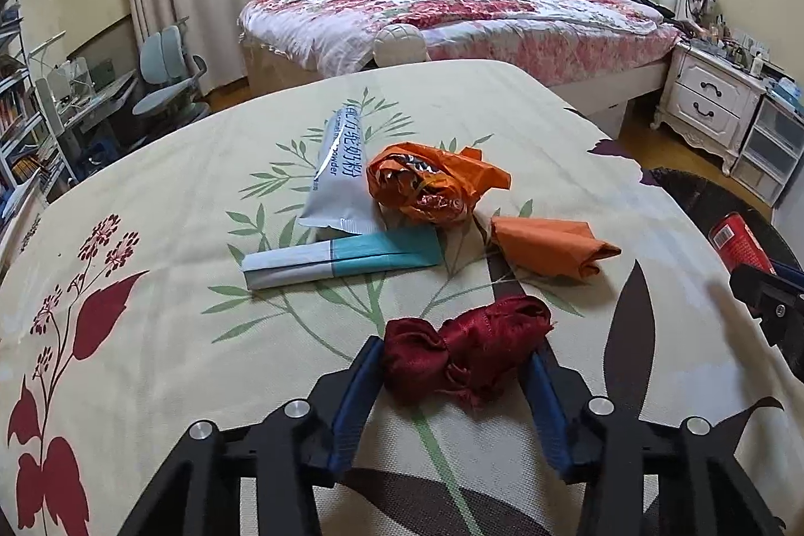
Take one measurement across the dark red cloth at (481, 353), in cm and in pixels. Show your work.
Real size ≈ 5.3 cm
Edges: (385, 374), (542, 341)
Apparent size = √((542 - 385)² + (374 - 341)²) = 160 px
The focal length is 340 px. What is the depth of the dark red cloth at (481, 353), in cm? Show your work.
Depth = focal length · real size / apparent size = 340 · 5.3 / 160 = 11.3 cm
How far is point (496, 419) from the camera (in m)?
0.112
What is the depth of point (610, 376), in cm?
12.2
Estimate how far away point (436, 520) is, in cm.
8.8
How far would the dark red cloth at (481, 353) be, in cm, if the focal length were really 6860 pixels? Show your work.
Depth = focal length · real size / apparent size = 6860 · 5.3 / 160 = 227.2 cm
